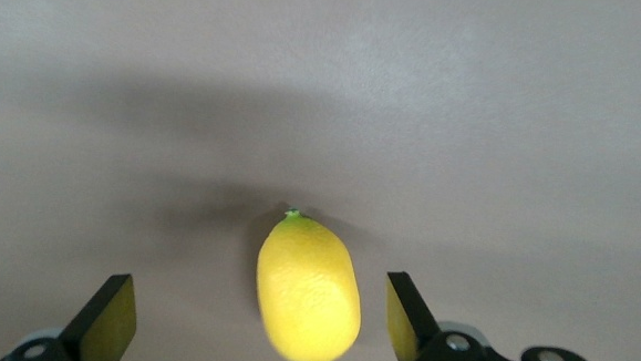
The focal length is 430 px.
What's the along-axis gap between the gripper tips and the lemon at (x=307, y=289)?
6.8 centimetres along the approach axis.
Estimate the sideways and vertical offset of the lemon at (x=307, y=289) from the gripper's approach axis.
Shift 2.1 centimetres to the right and 4.1 centimetres down.
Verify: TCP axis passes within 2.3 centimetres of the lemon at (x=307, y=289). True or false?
false
